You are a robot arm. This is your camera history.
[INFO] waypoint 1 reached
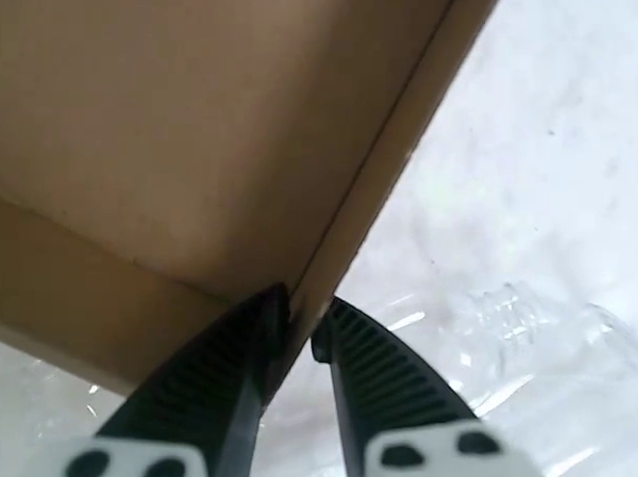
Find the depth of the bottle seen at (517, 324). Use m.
0.161m
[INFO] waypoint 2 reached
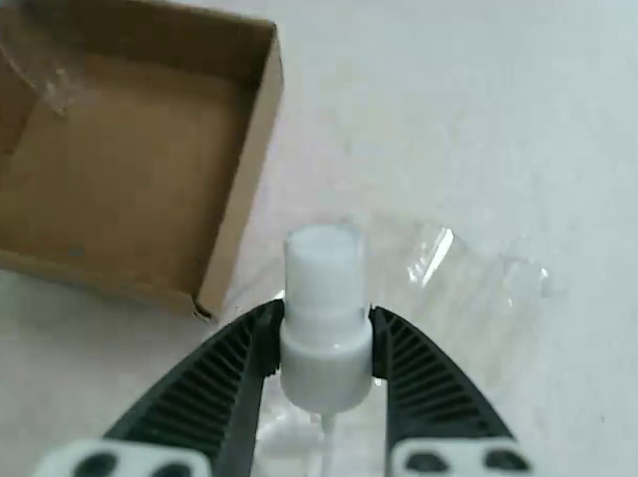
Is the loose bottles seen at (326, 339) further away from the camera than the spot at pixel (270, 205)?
no
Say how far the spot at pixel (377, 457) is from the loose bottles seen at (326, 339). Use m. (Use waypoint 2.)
0.146m
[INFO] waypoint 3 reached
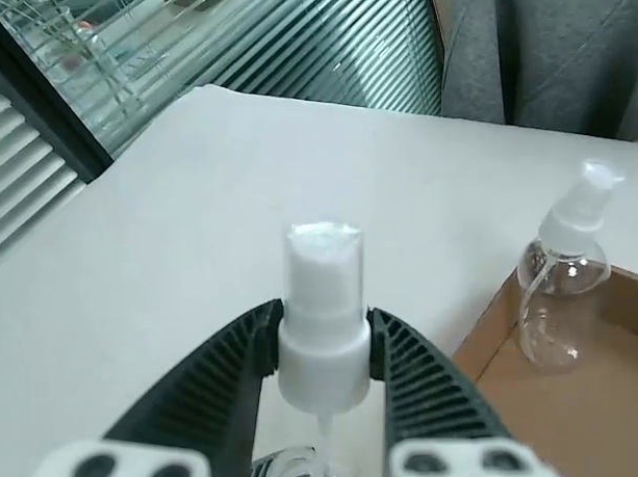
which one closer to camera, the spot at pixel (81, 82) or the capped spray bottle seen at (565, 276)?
the capped spray bottle seen at (565, 276)
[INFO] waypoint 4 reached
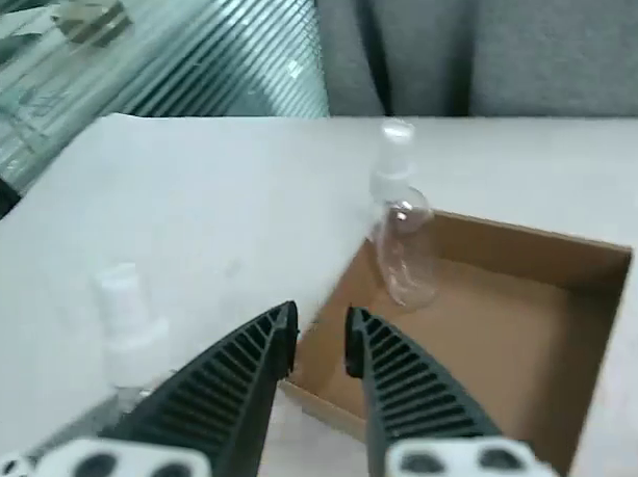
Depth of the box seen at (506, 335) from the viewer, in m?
0.299m
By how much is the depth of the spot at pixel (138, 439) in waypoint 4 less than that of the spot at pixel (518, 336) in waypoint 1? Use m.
0.082m
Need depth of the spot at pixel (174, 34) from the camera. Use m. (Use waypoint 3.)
0.697m
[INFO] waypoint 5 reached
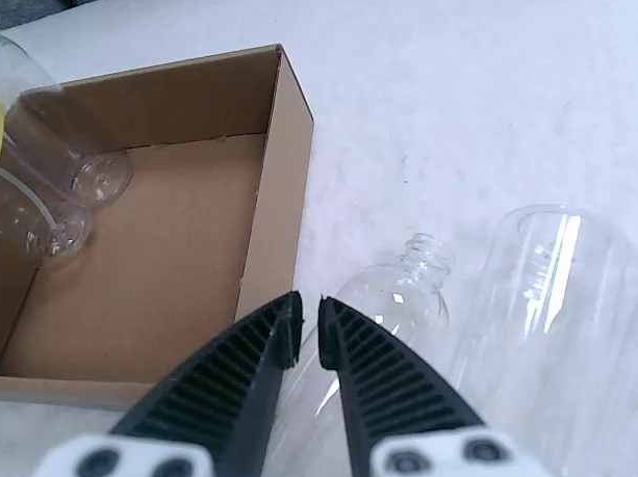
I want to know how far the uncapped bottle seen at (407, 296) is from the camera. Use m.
0.201m
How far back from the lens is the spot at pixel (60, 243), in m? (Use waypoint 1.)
0.143m
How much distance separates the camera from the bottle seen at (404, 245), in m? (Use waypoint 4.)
0.301m
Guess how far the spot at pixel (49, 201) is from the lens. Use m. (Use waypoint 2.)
0.274m
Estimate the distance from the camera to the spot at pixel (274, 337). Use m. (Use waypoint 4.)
0.120m
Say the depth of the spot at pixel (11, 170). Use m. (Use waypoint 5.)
0.236m
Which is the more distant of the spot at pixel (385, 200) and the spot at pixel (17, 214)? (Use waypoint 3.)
the spot at pixel (17, 214)
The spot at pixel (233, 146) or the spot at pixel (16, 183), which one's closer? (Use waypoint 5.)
the spot at pixel (16, 183)
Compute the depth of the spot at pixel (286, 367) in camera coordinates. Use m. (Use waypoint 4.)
0.126m
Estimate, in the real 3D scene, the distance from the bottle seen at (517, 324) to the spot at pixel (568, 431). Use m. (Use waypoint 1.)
0.050m
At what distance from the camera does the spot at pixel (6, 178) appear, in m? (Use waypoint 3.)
0.567m
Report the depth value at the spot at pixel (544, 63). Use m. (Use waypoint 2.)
0.301m
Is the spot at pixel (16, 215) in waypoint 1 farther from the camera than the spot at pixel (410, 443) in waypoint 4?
yes
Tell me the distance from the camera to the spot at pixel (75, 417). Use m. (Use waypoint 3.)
0.380m
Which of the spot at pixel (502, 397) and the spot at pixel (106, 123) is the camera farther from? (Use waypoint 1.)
the spot at pixel (502, 397)
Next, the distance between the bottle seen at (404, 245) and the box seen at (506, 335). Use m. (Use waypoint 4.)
0.087m
